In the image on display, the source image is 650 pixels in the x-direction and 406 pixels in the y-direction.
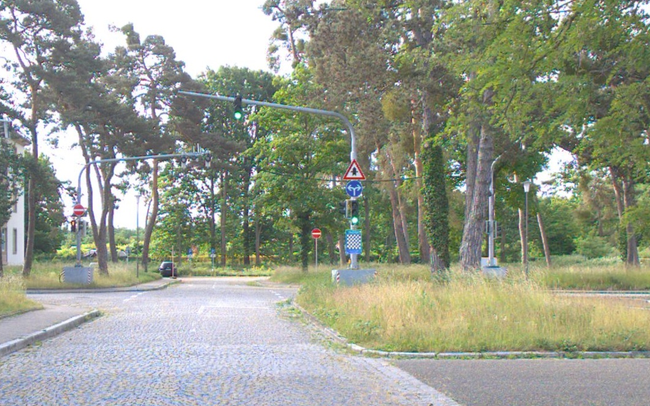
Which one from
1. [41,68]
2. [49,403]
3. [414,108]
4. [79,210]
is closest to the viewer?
[49,403]

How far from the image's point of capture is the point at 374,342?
59.2 feet

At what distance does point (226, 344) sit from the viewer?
58.3 ft

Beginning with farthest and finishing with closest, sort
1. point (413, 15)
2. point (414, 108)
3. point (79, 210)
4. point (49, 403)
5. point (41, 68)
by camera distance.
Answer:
point (41, 68) > point (79, 210) > point (414, 108) > point (49, 403) > point (413, 15)

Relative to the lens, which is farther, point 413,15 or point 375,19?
point 413,15

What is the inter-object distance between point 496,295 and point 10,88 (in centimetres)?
3742

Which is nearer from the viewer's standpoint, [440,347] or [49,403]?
[49,403]

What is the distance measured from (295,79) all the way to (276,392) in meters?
55.0

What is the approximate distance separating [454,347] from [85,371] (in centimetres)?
641

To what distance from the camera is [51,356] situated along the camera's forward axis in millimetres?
15782

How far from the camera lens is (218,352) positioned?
52.0 feet

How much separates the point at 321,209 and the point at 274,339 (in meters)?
47.4

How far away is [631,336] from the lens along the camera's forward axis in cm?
1699

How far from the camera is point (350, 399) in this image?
432 inches

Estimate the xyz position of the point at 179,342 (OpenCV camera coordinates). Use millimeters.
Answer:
(-2652, 2424, 17810)

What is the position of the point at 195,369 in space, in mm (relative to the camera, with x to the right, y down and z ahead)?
(-1750, 2159, 13218)

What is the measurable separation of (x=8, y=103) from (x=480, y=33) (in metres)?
44.6

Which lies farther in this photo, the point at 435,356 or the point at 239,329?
the point at 239,329

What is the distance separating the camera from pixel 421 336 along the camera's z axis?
17.2 m

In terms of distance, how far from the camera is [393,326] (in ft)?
58.4

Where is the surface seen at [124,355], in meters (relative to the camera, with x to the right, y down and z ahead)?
(-3.18, 2.31, 15.44)

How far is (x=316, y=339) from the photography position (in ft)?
66.3

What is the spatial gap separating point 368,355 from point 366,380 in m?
4.11
